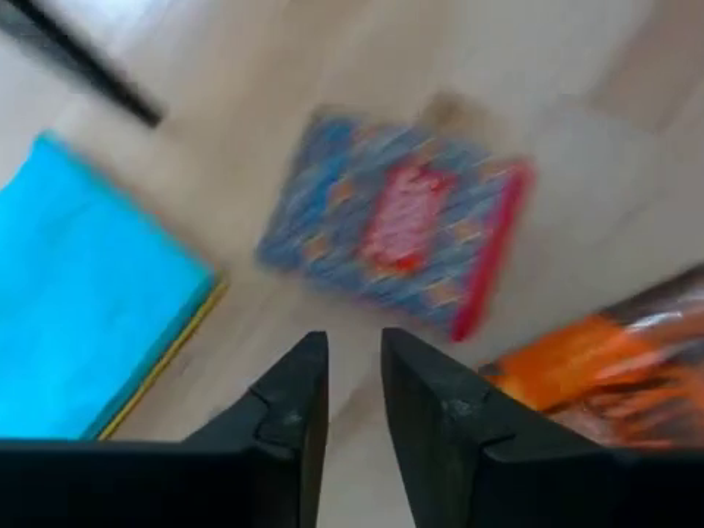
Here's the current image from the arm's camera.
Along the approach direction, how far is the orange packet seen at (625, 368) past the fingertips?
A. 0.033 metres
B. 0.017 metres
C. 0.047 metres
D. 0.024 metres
C
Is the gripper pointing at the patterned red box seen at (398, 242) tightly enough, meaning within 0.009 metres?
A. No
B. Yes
A
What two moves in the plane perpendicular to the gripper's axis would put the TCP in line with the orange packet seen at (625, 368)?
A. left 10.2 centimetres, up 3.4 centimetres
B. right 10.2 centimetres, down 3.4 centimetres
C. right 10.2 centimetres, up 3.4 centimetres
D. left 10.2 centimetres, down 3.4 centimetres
B
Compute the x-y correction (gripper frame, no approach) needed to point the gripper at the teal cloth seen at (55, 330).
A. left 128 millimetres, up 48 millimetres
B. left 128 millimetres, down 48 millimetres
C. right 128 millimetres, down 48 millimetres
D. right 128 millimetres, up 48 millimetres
B
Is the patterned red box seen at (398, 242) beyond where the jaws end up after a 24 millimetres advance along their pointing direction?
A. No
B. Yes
B
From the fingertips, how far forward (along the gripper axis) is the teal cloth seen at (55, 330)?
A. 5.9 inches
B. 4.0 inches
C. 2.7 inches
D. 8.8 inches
B
